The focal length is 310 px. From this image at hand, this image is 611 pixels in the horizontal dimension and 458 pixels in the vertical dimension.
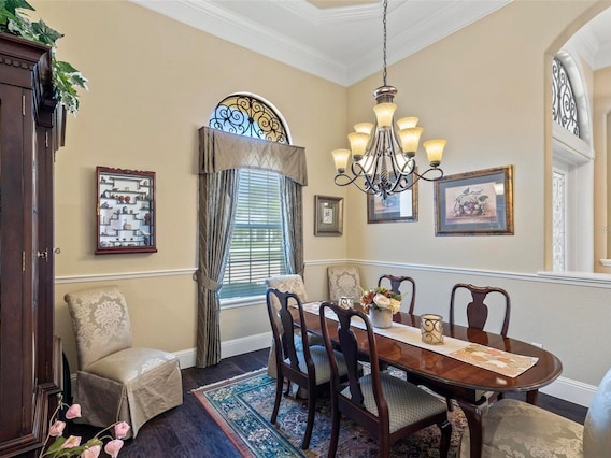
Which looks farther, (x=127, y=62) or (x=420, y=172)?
(x=420, y=172)

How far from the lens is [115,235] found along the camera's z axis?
2.76 m

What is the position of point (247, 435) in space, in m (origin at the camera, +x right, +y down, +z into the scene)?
(-0.41, 1.46, 2.17)

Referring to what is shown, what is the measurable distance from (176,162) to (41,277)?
1.86m

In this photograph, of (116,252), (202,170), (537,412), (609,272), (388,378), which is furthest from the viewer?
(609,272)

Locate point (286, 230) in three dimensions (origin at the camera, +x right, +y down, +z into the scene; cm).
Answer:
(-25, 2, 401)

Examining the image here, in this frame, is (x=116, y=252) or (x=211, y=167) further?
(x=211, y=167)

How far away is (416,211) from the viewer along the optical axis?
12.6 ft

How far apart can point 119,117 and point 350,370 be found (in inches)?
115

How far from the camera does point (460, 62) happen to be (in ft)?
11.2

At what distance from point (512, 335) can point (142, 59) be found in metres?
4.47

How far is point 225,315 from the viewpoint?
353 cm

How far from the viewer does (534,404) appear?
76.0 inches

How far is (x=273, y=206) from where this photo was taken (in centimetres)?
402

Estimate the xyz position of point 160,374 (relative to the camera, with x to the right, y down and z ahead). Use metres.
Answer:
(-1.11, 1.12, 2.32)

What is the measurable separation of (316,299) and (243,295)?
1.11m

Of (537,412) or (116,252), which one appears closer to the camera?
(537,412)

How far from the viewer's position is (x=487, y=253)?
323cm

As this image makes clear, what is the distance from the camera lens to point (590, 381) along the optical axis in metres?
2.65

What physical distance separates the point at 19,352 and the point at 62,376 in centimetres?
165

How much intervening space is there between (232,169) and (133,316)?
1816 millimetres

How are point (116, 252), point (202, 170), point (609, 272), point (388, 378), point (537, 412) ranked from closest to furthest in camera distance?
point (537, 412), point (388, 378), point (116, 252), point (202, 170), point (609, 272)

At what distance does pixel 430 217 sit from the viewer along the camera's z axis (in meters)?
3.70
